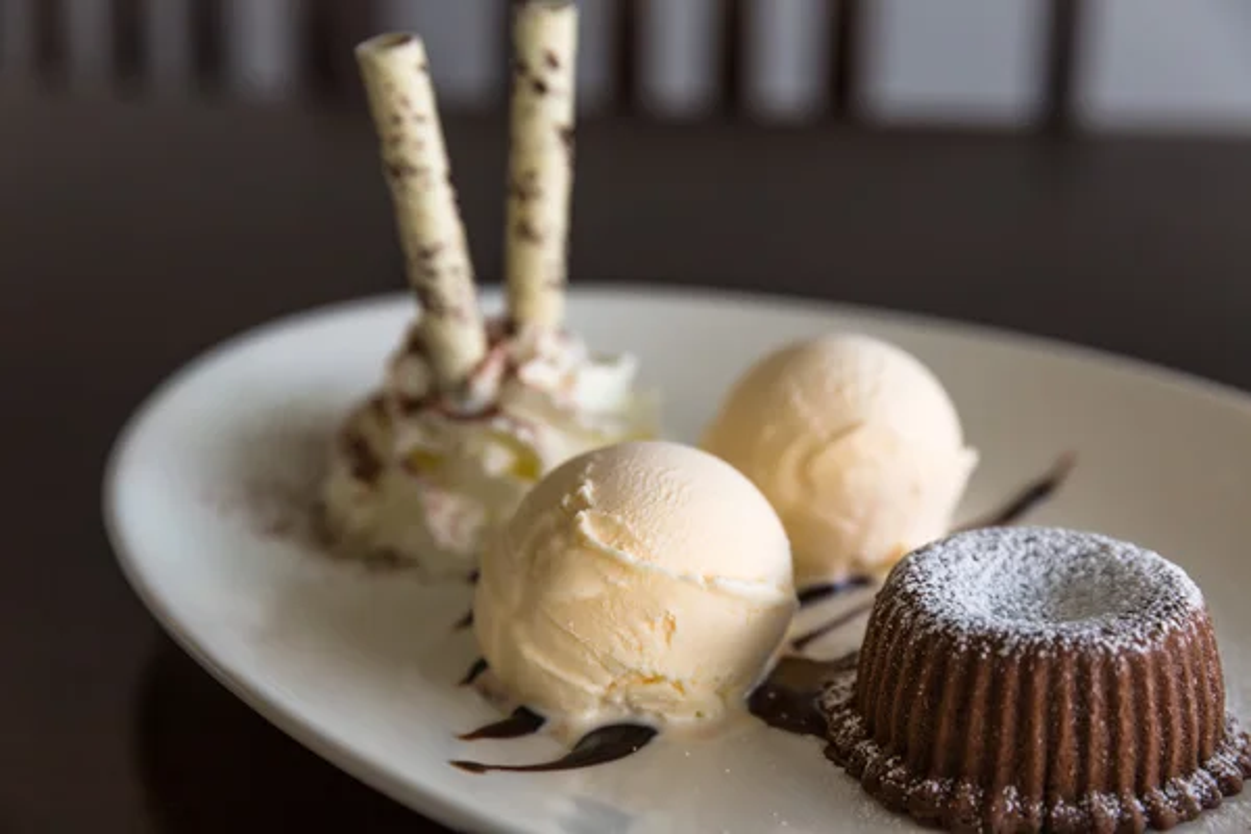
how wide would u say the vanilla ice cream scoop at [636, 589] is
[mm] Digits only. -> 57
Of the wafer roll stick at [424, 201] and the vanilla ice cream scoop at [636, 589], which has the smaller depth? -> vanilla ice cream scoop
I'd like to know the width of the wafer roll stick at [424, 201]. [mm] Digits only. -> 12
